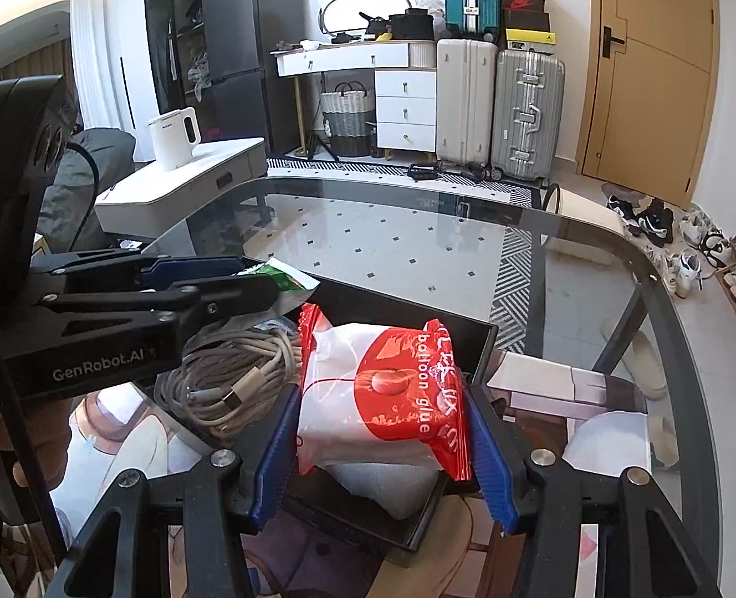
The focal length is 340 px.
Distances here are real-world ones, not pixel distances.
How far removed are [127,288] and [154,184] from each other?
44.01 inches

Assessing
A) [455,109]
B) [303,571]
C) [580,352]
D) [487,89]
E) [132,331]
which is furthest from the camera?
[455,109]

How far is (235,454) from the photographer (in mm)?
72

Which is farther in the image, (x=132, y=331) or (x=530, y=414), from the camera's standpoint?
(x=530, y=414)

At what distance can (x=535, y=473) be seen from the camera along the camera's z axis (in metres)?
0.065

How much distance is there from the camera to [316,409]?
103 mm

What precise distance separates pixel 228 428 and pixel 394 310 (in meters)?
0.108

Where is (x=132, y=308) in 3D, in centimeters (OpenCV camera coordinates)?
(-8.7, 0.3, 10.3)

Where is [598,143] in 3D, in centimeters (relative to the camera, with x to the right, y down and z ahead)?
(146.3, -101.5, 164.2)

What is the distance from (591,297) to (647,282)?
0.110 metres

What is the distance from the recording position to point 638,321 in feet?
0.900

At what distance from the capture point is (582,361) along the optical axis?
0.240 meters

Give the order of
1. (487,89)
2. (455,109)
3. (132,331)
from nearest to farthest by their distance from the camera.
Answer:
(132,331) < (487,89) < (455,109)

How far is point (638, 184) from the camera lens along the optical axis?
1652 mm

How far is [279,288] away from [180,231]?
397 mm

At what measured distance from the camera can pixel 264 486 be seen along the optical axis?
0.221ft

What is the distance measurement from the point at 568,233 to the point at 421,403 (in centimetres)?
43.9

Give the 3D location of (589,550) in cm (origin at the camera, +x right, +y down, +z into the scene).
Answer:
(12.6, 14.5, 12.3)

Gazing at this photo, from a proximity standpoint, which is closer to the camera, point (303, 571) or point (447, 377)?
point (447, 377)

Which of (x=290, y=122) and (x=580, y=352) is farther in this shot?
(x=290, y=122)

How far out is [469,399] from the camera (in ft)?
0.326

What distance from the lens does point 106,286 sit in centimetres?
13.9

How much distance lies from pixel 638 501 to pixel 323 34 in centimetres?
256.8
